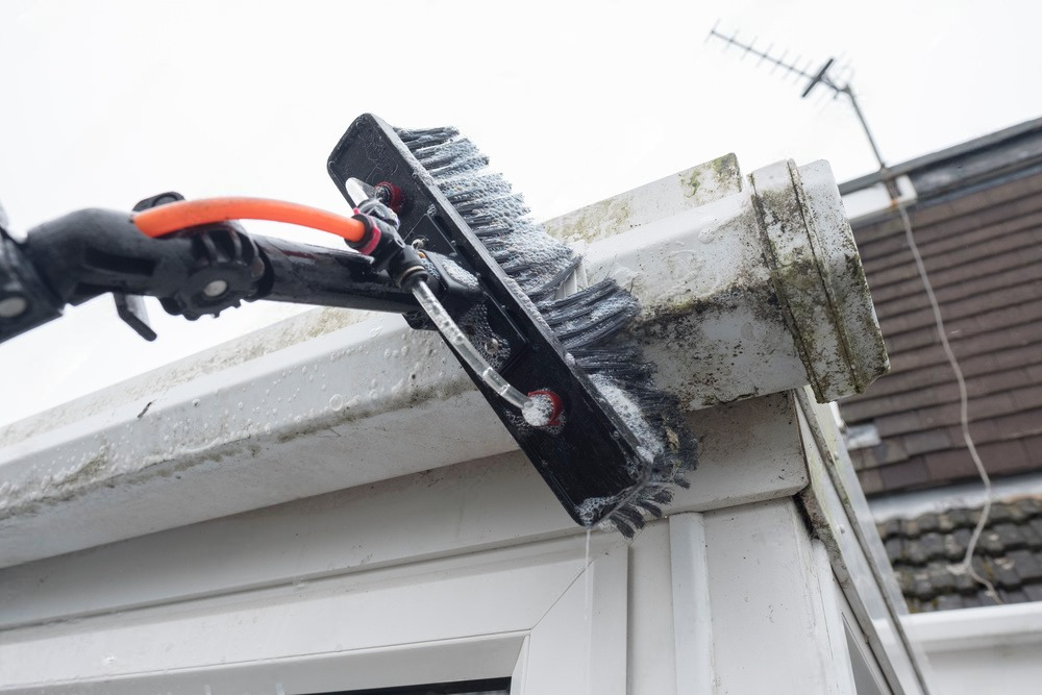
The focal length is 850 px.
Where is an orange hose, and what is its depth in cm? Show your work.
Pixel: (243, 211)
Edge pixels: (132, 215), (364, 225)
Apparent size = √((364 - 132)² + (225 - 215)²) = 232 px
Physical size ≈ 12.5 cm
Distance from the camera = focal length × physical size / apparent size = 850 × 12.5 / 232 = 45.8 cm
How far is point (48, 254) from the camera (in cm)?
41.9
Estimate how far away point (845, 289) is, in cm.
60.1
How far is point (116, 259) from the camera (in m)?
0.431
